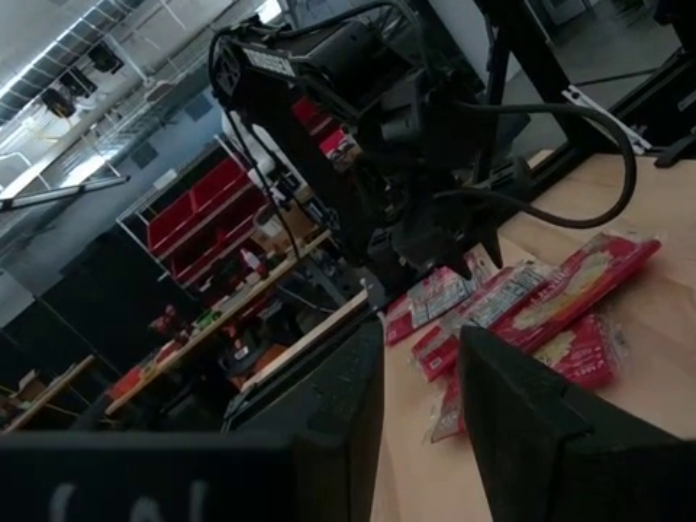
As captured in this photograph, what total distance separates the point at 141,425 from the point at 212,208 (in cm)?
154.3

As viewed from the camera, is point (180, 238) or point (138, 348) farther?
point (138, 348)

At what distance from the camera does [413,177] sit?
0.426 meters

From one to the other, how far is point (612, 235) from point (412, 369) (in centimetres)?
26.7

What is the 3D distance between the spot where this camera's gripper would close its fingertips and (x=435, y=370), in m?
0.403

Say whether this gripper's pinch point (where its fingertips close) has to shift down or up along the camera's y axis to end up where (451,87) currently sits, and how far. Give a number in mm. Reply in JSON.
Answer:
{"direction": "up", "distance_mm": 151}

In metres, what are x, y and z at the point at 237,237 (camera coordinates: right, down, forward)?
(-0.805, -0.175, 3.523)

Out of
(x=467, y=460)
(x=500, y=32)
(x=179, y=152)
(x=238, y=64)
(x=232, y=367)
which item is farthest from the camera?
(x=179, y=152)

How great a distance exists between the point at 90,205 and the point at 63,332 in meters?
1.347

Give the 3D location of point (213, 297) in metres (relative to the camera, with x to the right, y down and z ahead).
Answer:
(-0.949, 0.264, 3.433)

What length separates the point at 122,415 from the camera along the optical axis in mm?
3145

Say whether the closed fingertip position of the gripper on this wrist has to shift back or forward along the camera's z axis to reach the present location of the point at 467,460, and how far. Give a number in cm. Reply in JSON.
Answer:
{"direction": "forward", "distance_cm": 27.0}

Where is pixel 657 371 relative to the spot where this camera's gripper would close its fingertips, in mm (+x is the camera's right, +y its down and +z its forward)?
(202, 59, 208)

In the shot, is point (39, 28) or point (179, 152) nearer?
point (39, 28)

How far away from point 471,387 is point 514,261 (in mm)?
541

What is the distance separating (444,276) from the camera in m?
0.694

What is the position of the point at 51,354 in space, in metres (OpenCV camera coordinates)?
(-2.556, 0.811, 4.242)

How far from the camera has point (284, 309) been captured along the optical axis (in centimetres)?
326.6

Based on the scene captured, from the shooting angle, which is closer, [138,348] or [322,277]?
[322,277]

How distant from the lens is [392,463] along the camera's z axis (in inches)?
17.49

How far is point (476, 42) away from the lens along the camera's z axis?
4.297m

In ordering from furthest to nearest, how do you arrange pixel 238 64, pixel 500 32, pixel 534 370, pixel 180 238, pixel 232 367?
pixel 180 238 > pixel 232 367 > pixel 500 32 > pixel 238 64 > pixel 534 370

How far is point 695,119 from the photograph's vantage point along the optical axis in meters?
0.681

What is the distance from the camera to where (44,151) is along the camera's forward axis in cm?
462.8

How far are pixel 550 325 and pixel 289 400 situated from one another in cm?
39.8

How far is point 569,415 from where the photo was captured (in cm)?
6.1

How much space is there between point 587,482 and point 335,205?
0.639 metres
